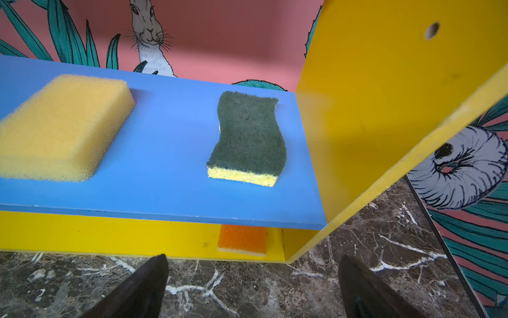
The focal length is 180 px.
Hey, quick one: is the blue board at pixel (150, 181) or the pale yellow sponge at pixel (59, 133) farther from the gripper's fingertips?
the pale yellow sponge
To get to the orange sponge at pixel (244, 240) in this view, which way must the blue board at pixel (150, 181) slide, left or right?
right
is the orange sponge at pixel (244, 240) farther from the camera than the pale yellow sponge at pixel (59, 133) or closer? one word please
farther
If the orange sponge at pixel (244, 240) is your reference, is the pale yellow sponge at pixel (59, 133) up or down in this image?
up
